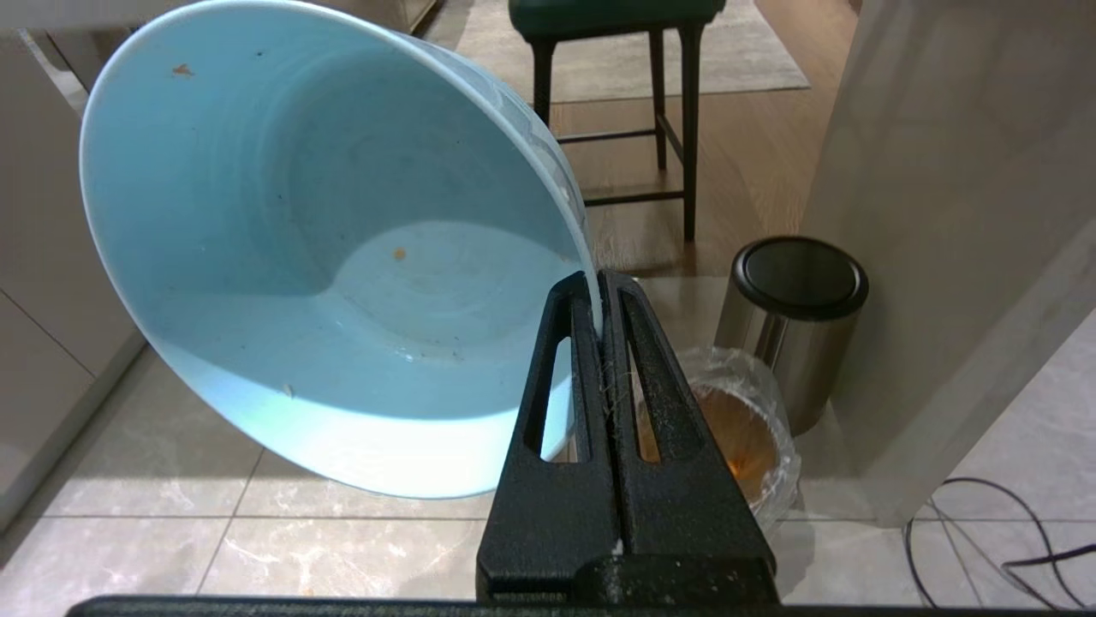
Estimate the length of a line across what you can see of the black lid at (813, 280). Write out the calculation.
Actual size ≈ 20.1 cm
Endpoints: (734, 265), (867, 291)
Size in pixels = √((867 - 734)² + (291 - 265)²) = 136 px
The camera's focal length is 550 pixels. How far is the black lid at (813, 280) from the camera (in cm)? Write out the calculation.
Depth = focal length × actual size / size in pixels = 550 × 20.1 / 136 = 81.3 cm
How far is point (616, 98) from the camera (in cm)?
212.3
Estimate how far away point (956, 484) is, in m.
0.933
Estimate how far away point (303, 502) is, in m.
0.992
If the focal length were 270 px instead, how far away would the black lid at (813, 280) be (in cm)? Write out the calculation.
Depth = focal length × actual size / size in pixels = 270 × 20.1 / 136 = 39.9 cm
